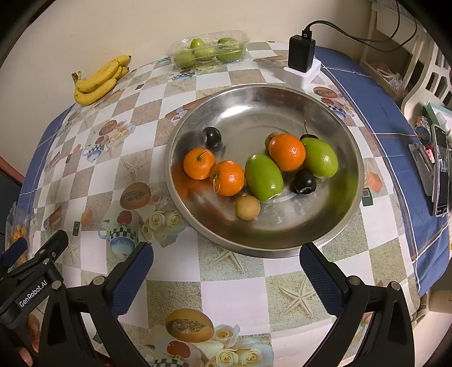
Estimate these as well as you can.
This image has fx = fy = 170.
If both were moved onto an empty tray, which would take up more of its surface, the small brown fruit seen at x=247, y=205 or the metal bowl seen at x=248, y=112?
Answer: the metal bowl
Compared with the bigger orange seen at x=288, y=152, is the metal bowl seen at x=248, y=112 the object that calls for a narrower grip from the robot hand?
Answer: no
